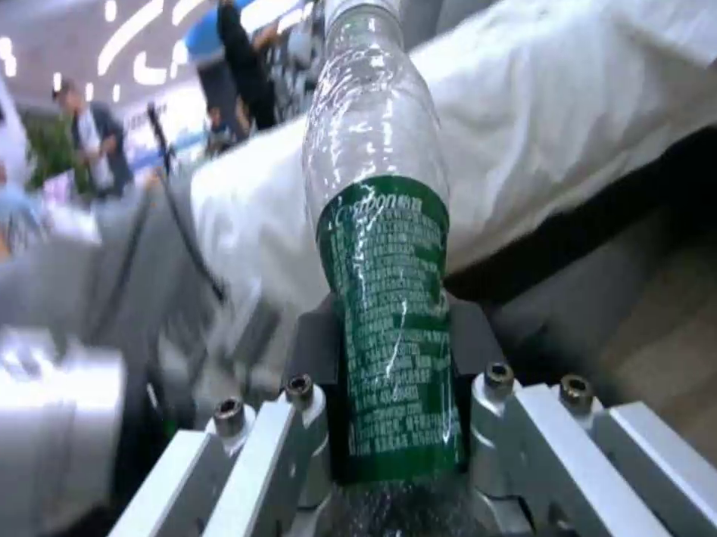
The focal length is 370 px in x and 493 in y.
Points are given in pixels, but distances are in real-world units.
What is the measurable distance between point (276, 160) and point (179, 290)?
0.19 meters

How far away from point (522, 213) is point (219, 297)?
48.6 centimetres

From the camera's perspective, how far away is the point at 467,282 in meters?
0.68

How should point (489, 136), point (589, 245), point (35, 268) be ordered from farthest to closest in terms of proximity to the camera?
1. point (589, 245)
2. point (489, 136)
3. point (35, 268)

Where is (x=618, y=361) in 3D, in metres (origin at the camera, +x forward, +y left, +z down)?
(0.791, -0.552, 0.148)

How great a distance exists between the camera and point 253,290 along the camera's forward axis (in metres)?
0.52

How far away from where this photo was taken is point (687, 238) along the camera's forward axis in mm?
1020

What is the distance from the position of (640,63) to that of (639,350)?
442 millimetres

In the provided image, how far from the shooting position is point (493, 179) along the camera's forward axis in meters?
0.59

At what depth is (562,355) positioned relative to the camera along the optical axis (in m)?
0.78

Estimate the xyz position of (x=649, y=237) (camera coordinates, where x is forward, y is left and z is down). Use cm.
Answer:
(90.3, -70.9, -5.8)

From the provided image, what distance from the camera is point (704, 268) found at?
0.92 metres

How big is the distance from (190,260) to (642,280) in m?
1.01

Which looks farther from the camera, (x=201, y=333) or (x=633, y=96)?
(x=633, y=96)

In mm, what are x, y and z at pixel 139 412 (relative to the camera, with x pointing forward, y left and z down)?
(502, 297, 147)

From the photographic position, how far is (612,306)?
2.776ft

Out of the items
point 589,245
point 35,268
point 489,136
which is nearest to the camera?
point 35,268

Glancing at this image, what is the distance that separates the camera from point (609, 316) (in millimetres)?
846

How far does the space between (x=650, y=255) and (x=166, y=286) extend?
1.07 metres

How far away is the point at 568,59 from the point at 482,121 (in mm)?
184

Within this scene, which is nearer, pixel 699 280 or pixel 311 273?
pixel 311 273

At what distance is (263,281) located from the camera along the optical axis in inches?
20.56
